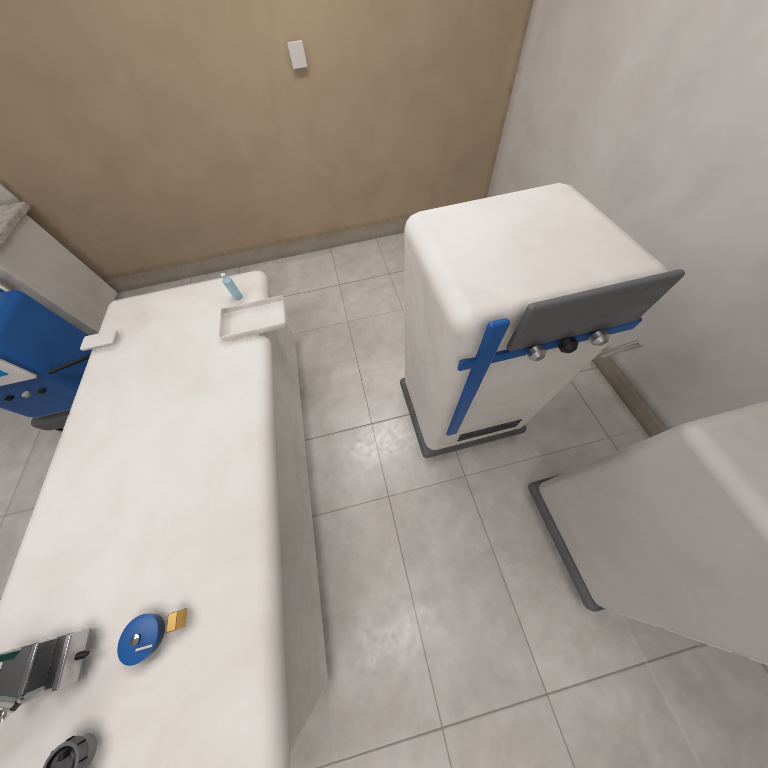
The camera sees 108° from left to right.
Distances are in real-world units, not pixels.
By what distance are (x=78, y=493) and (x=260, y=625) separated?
0.97 metres

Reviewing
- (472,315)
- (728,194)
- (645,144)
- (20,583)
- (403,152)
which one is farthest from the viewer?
(403,152)

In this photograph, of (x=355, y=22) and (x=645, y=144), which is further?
(x=355, y=22)

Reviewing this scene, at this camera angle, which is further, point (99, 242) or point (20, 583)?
point (99, 242)

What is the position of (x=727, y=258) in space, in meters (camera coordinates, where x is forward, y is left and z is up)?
(1.273, -1.581, 0.578)

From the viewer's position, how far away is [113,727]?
81.1 cm

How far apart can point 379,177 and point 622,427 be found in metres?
2.88

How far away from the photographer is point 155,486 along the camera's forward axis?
1.15 metres

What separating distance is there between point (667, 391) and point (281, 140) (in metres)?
3.28

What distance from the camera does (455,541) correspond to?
1589mm

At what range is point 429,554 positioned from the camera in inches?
61.65

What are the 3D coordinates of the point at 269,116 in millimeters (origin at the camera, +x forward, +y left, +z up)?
(2096, 868, 2028)

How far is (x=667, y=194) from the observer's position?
56.56 inches

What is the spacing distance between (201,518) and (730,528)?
163.9 cm

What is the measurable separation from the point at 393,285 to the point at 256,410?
6.115 feet

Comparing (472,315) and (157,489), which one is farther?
(157,489)

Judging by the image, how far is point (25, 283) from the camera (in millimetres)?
2058

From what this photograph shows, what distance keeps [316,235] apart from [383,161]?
941 mm

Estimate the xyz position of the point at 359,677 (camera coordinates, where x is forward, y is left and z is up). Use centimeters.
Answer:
(133.8, 11.9, -142.0)

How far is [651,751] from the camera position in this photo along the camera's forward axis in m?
1.17

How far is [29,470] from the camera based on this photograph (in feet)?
6.48

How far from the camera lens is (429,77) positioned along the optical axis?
2121 mm

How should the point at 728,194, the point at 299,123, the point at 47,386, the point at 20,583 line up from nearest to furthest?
1. the point at 20,583
2. the point at 728,194
3. the point at 47,386
4. the point at 299,123
